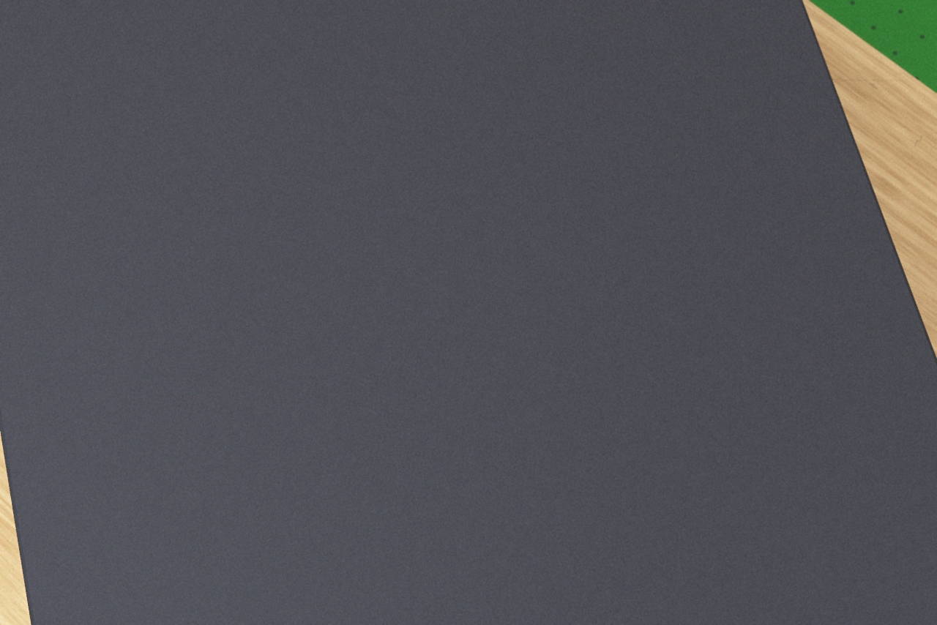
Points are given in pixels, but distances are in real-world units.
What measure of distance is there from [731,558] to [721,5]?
0.11m

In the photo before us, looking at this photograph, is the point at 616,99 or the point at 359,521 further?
the point at 616,99

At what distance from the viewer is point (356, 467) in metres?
0.29

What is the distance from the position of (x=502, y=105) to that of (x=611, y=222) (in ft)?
0.10

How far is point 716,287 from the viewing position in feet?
0.98

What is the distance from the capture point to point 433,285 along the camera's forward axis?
299 millimetres

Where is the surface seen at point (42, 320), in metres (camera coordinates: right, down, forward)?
(-0.074, 0.001, 0.296)

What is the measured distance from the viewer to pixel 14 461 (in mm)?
286

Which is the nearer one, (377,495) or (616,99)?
(377,495)

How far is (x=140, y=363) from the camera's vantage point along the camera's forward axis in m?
0.29

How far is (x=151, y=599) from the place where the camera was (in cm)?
27.8

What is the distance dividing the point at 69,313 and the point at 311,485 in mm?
53

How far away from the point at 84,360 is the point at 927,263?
187 millimetres

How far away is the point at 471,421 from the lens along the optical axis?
290 millimetres

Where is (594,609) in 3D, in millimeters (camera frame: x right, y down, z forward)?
(21, 49, 278)

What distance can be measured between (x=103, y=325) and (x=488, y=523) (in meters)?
0.08

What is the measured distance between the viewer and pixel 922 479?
0.940 ft

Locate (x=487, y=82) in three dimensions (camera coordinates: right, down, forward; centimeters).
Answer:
(0.3, -4.3, 31.3)

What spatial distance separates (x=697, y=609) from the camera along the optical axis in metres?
0.28

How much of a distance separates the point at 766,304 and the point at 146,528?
0.11m
